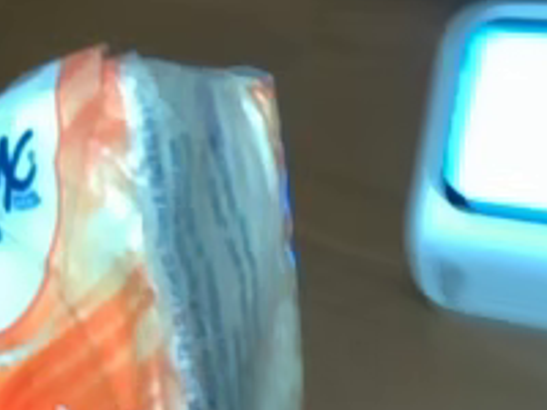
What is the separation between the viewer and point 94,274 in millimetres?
87

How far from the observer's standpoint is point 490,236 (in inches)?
14.91

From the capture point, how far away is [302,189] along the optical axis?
0.50m

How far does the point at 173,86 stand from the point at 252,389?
32 millimetres

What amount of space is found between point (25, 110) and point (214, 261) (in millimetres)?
25

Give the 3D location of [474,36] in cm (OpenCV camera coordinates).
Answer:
(8.6, -7.2, 40.0)

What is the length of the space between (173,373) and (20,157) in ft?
0.09

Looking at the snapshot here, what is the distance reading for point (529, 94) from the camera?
386 millimetres

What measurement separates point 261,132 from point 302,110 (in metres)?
0.43

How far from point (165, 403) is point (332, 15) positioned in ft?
1.61

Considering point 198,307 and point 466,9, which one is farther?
point 466,9

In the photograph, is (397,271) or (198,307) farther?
(397,271)

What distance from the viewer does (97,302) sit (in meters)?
0.09

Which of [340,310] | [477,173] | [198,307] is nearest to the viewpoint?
[198,307]

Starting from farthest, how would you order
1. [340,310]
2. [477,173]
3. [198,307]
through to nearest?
[340,310], [477,173], [198,307]

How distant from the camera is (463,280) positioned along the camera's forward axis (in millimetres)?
400

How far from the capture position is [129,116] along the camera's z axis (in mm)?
85

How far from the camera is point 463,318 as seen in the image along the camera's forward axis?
0.43m

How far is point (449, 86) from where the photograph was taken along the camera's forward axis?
15.75 inches

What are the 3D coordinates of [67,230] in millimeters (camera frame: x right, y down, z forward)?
(-21, 3, 89)

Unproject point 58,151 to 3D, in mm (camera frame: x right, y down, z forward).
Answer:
(-22, -5, 89)
